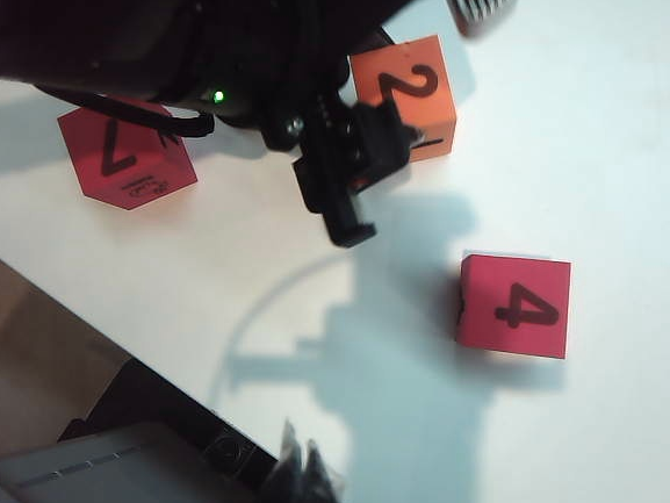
The distance between the lens and pixel x=15, y=393 is 115.8cm.
The distance between the lens and pixel x=556, y=263 is 27.0cm.
The distance between the lens and pixel x=123, y=402 is 97.2cm.
